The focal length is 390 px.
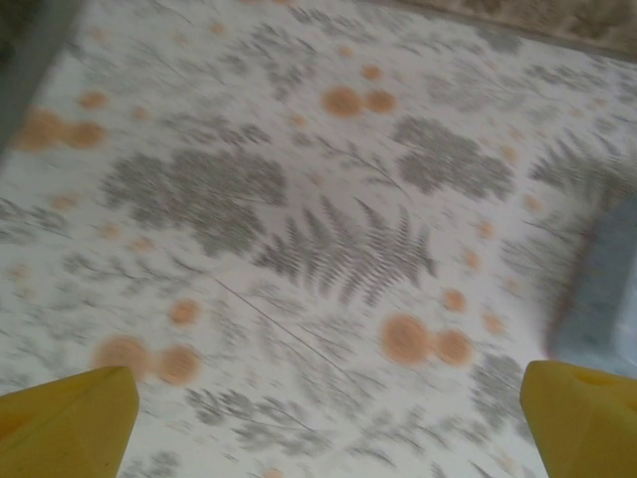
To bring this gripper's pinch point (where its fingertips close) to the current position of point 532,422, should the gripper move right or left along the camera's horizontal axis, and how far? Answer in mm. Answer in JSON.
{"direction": "right", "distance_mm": 48}

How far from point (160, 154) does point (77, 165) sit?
0.070 meters

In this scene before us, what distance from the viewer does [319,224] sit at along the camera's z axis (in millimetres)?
341

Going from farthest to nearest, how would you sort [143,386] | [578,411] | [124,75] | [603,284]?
[124,75] → [603,284] → [143,386] → [578,411]

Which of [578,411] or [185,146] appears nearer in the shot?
[578,411]

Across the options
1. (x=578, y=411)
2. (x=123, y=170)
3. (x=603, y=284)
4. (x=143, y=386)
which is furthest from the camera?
(x=123, y=170)

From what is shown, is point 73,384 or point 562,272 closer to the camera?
point 73,384

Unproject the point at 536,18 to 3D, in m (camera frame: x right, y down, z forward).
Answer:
(0.270, -0.278, 0.482)

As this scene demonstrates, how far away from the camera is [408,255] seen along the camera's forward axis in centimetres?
34.2

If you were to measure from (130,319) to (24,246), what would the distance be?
0.344 ft

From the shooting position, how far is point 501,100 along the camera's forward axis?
426mm

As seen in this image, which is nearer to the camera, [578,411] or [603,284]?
[578,411]

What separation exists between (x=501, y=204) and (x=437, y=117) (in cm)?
11.2

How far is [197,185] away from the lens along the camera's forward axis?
340 millimetres

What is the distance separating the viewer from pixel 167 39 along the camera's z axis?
396mm

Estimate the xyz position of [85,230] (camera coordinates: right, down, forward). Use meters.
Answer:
(-0.192, -0.007, 0.312)

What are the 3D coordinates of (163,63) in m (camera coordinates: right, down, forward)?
(-0.158, -0.176, 0.384)

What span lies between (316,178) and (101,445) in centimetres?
29.7

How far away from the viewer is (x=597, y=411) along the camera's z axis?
6.9 cm

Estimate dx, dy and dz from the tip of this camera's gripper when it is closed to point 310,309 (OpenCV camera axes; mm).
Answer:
(-11, 22, 219)

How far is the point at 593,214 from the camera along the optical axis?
385 millimetres

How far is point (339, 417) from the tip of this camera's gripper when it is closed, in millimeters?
216

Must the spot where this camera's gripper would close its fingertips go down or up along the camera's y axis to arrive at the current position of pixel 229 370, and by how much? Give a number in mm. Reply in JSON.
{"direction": "down", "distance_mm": 63}

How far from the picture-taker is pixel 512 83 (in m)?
0.438

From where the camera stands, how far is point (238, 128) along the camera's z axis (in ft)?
1.203

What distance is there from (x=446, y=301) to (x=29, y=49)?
45.8 centimetres

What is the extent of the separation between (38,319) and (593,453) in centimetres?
33.6
